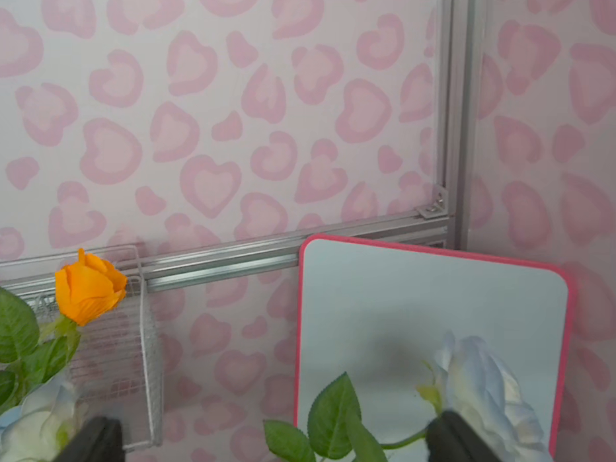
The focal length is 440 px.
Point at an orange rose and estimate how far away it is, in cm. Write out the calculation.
Pixel: (88, 280)
Edges: (65, 267), (109, 310)
Span in the image = sqrt((109 - 65)**2 + (310 - 267)**2) = 62 px
True span ~ 5.5 cm
Depth = focal length * true span / span in the image = 440 * 5.5 / 62 = 39.0 cm
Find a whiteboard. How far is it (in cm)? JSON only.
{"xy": [384, 297], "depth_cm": 50.3}
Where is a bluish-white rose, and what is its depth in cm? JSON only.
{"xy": [476, 385], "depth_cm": 25.8}
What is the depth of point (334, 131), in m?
0.544
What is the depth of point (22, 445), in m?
0.324
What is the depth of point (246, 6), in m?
0.483
